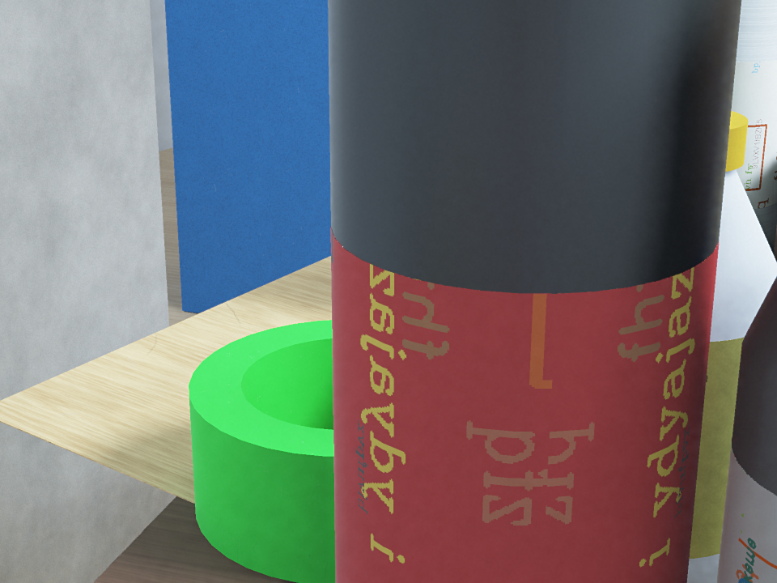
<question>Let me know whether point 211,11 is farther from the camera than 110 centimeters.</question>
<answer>Yes</answer>
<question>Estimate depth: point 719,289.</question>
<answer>Approximately 41.0 centimeters</answer>
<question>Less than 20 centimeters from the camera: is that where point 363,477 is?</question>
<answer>No</answer>
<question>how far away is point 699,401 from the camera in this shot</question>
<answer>Approximately 31.3 centimeters</answer>
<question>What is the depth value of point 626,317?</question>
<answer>Approximately 28.3 centimeters</answer>
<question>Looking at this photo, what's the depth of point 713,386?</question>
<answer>Approximately 42.1 centimeters</answer>
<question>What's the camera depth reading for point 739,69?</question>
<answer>Approximately 66.8 centimeters</answer>
